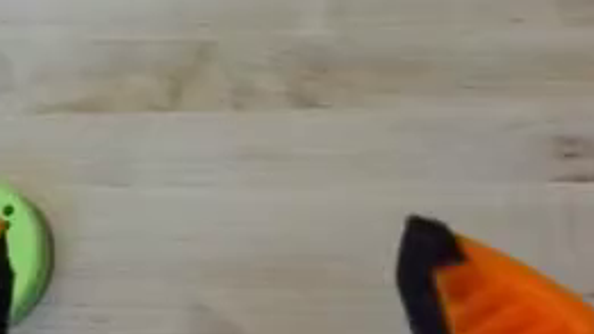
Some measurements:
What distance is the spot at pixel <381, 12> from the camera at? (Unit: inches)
Approximately 19.5in.
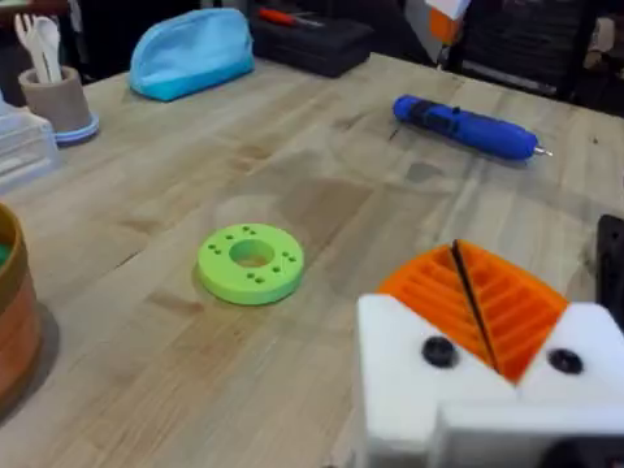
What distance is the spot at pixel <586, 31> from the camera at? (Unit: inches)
Approximately 58.6in.
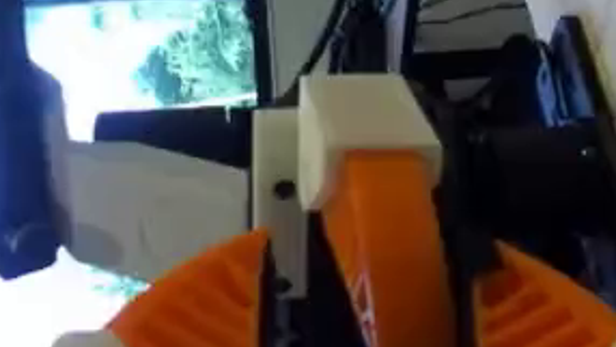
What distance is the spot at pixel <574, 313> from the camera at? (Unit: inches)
Approximately 5.5in.
